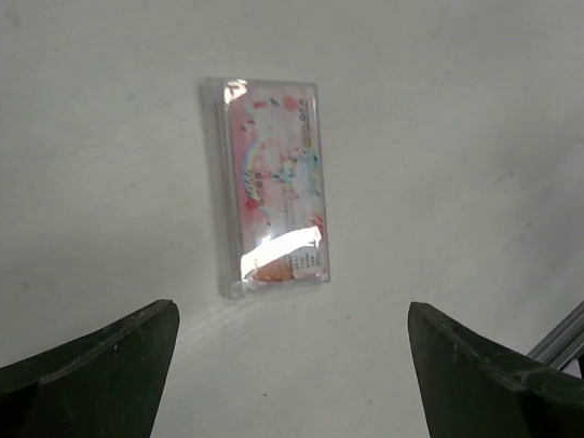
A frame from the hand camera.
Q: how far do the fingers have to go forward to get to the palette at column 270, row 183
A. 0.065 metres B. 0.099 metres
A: B. 0.099 metres
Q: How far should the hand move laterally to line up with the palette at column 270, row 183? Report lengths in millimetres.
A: 15 millimetres to the left.
